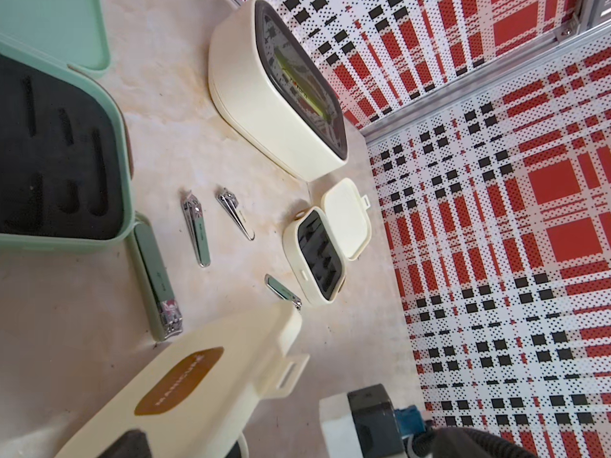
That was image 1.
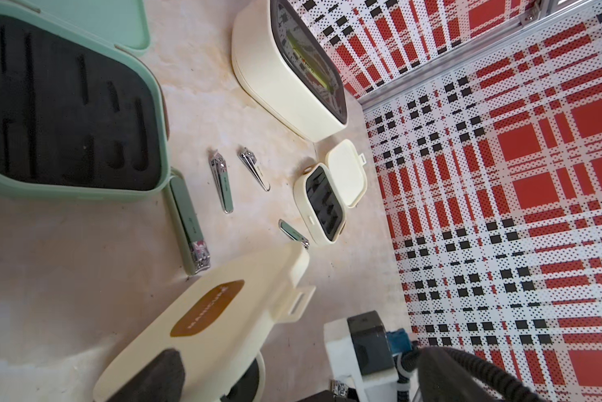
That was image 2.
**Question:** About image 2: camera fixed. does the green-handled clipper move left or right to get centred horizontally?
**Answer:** right

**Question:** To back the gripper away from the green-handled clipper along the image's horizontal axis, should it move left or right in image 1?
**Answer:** right

